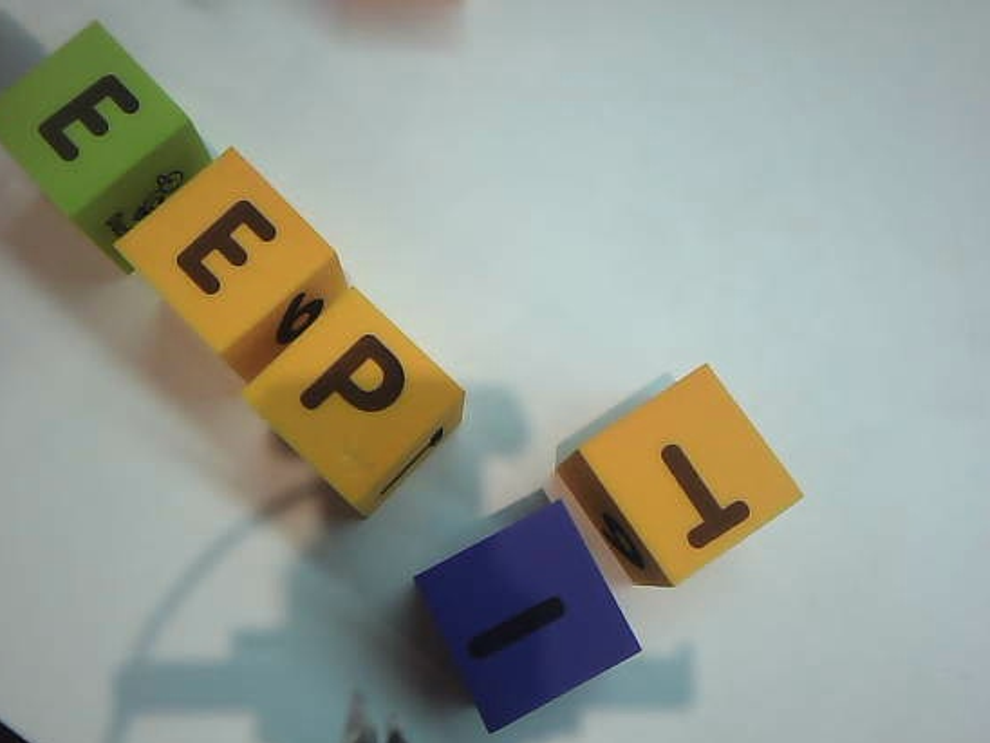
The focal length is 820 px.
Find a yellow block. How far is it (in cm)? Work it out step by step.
Location: (680, 479)
Edges: (604, 532), (753, 428)
Size in the image = sqrt((753 - 604)^2 + (532 - 428)^2) = 182 px
Physical size: about 5.9 cm
Distance from the camera = focal length * physical size / size in the image = 820 * 5.9 / 182 = 26.6 cm
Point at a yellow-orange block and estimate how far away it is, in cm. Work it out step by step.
Location: (354, 396)
Edges: (302, 455), (413, 344)
Size in the image = sqrt((413 - 302)^2 + (455 - 344)^2) = 157 px
Physical size: about 4.9 cm
Distance from the camera = focal length * physical size / size in the image = 820 * 4.9 / 157 = 25.6 cm
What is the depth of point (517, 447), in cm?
30.2
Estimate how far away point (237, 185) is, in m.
0.266
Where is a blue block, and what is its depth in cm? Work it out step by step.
Location: (523, 606)
Edges: (484, 539), (566, 692)
Size in the image = sqrt((566 - 484)^2 + (692 - 539)^2) = 174 px
Physical size: about 5.0 cm
Distance from the camera = focal length * physical size / size in the image = 820 * 5.0 / 174 = 23.6 cm
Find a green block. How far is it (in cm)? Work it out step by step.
Location: (85, 122)
Edges: (50, 196), (161, 90)
Size in the image = sqrt((161 - 50)^2 + (196 - 90)^2) = 153 px
Physical size: about 5.0 cm
Distance from the camera = focal length * physical size / size in the image = 820 * 5.0 / 153 = 26.8 cm
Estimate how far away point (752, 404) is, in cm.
30.7
